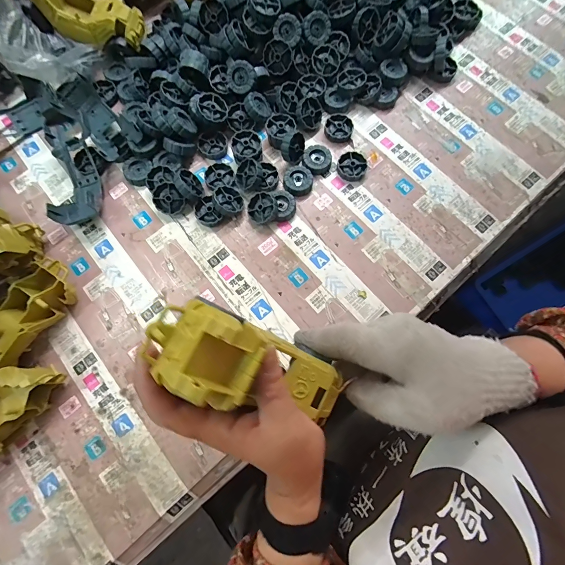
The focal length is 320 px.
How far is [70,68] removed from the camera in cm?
40.7

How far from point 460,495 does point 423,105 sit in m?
0.475

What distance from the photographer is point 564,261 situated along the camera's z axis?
1095mm

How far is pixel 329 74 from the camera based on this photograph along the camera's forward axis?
44.6 cm

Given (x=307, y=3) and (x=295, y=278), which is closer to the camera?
(x=295, y=278)

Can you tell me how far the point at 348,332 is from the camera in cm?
25.8

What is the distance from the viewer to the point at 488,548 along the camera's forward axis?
21.0cm

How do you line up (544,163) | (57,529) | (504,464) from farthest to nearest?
(544,163)
(57,529)
(504,464)

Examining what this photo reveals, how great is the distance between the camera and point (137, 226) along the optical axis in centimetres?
40.9

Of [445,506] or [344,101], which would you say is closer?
[445,506]

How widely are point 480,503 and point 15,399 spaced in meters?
0.424

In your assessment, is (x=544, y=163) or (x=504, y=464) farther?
(x=544, y=163)

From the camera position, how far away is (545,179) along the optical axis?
42.2cm

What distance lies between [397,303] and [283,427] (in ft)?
0.748

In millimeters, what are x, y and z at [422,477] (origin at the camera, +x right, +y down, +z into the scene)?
(121, 169, 277)

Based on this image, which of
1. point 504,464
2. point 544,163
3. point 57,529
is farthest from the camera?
point 544,163

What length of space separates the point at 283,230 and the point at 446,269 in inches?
8.24

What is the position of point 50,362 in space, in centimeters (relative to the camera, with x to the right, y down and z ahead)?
(-27.6, 9.5, 37.9)

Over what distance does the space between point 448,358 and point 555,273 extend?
1227 millimetres

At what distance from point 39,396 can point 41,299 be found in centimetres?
10.6

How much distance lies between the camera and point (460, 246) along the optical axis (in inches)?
15.89

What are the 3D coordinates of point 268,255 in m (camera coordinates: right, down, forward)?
(-0.018, -0.034, 0.401)

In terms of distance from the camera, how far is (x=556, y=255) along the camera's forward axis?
110.2 cm
